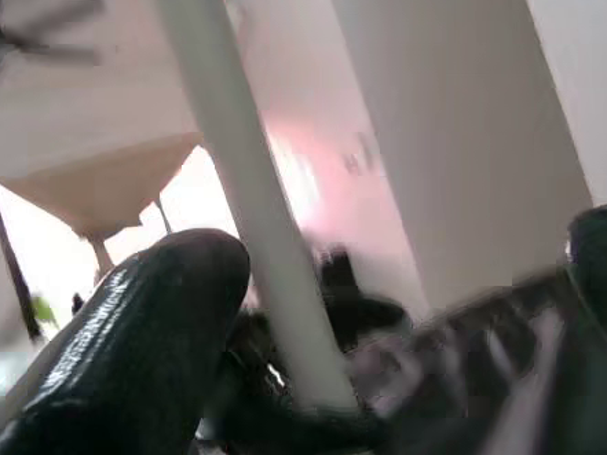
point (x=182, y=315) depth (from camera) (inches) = 3.1
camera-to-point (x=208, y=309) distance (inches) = 3.4
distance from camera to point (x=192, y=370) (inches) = 3.1
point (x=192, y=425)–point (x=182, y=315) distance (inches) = 0.6
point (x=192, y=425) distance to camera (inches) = 3.1
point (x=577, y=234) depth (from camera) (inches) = 3.7
